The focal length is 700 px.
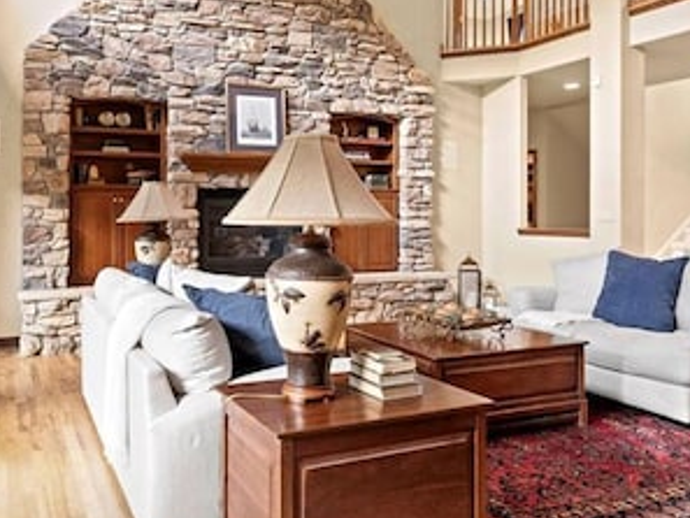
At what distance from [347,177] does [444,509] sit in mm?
968

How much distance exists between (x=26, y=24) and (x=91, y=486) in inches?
187

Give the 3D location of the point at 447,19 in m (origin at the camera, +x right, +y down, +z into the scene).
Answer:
(1.27, -3.04, 8.99)

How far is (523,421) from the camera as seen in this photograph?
372 cm

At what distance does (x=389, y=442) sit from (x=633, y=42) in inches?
245

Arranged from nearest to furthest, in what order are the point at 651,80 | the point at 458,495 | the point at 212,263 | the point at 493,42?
the point at 458,495 → the point at 212,263 → the point at 651,80 → the point at 493,42

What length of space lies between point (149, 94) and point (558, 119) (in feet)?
21.9

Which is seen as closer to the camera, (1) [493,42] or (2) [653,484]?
(2) [653,484]

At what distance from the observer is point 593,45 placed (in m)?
7.21

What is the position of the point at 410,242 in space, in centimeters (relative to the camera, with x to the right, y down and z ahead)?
(71, -19, 799)

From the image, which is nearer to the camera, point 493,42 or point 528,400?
point 528,400

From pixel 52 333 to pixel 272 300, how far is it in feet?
15.1

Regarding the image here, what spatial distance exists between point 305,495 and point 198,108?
5544mm

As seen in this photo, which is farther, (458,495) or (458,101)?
(458,101)

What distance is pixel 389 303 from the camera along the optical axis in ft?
25.1

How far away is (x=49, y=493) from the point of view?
2.81m

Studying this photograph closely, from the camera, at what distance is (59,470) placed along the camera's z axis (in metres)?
3.08

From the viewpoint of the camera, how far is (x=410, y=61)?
26.0 feet

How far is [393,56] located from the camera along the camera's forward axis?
782 cm

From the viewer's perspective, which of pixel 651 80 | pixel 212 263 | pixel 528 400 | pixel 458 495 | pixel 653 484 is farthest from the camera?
pixel 651 80

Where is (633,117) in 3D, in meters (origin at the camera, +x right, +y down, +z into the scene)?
(2.75, -1.37, 7.01)

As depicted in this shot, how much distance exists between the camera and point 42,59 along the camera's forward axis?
19.9ft

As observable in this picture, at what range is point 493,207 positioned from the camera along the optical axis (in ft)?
28.2
